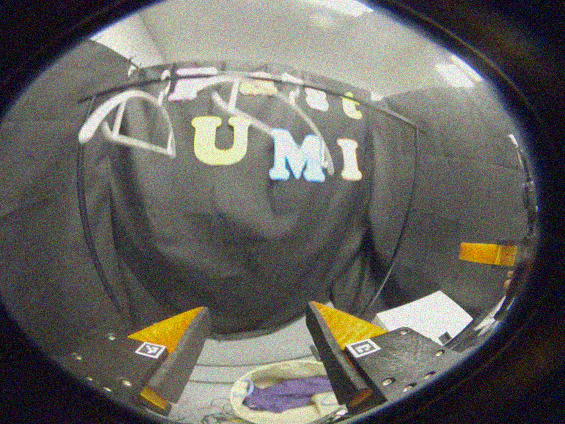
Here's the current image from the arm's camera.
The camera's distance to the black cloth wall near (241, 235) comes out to 33 in.
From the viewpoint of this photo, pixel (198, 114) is 30 in away.
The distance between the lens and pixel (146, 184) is 27 in.
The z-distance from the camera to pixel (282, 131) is 35 in.
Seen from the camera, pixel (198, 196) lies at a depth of 31 in.
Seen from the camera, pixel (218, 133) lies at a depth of 32 in.
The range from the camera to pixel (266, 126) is 35 in.
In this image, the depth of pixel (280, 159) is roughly 36 in.
